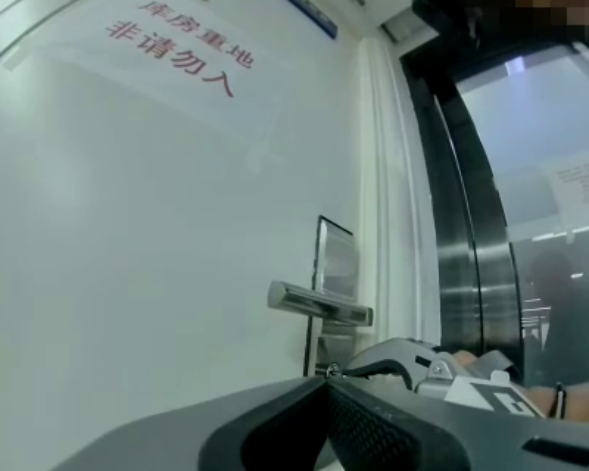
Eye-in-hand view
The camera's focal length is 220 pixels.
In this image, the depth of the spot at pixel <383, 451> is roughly 2.0in.
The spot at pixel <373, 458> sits 2.1in from the camera.
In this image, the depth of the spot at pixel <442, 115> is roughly 30.7in.
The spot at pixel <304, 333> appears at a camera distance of 9.2in.
